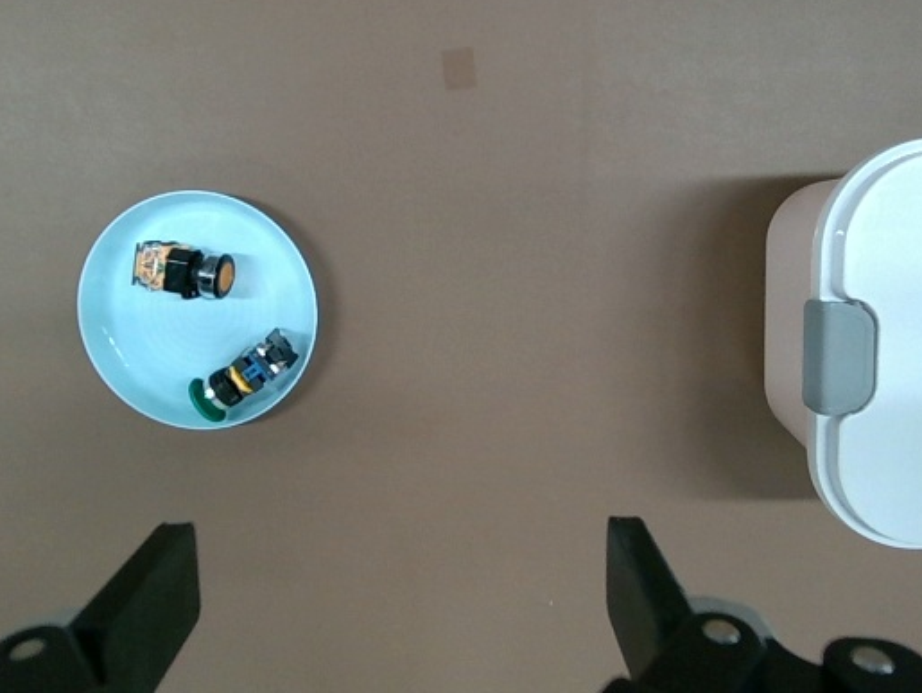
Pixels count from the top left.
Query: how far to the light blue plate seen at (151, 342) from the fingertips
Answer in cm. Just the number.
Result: 44.6
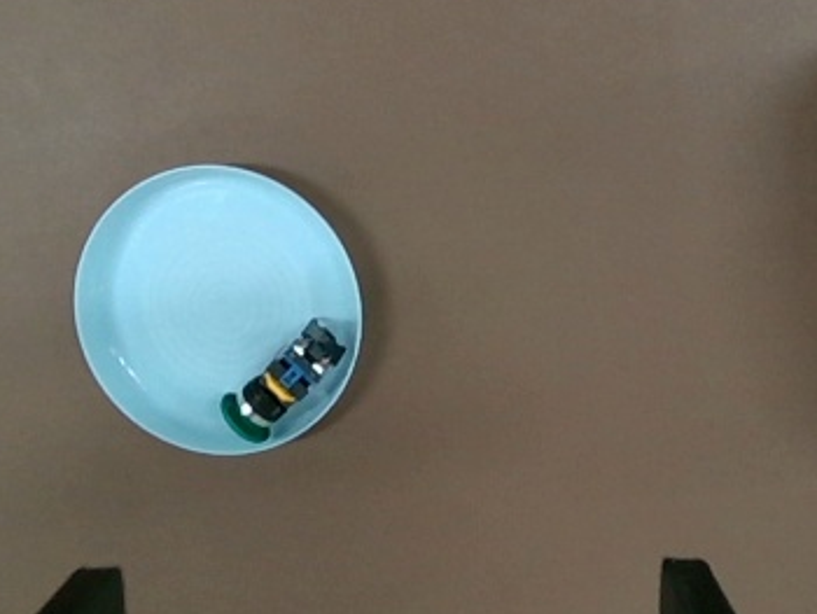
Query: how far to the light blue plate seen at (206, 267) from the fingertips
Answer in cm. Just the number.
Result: 43.9
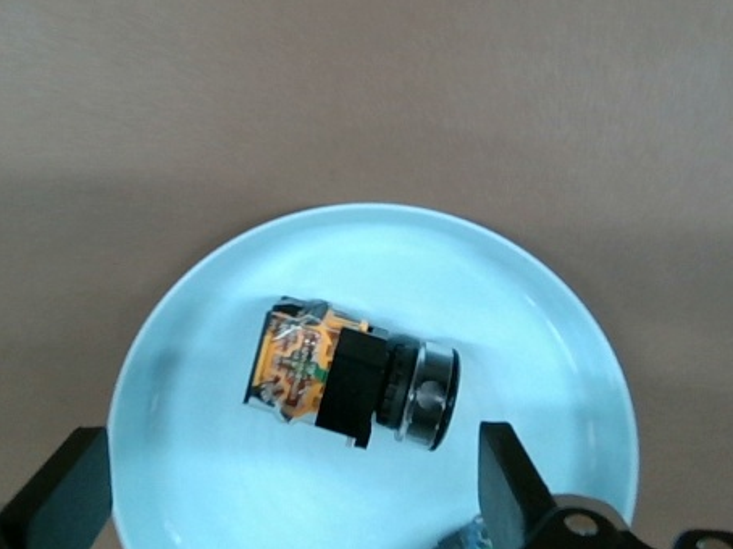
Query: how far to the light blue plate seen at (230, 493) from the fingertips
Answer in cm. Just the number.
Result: 9.2
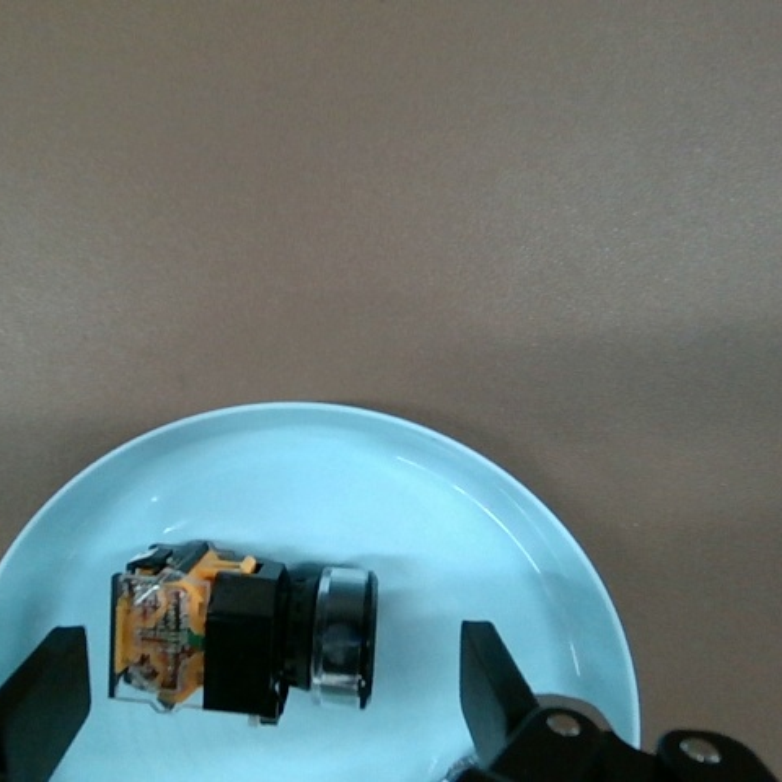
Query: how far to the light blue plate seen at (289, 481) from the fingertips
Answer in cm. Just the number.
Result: 4.2
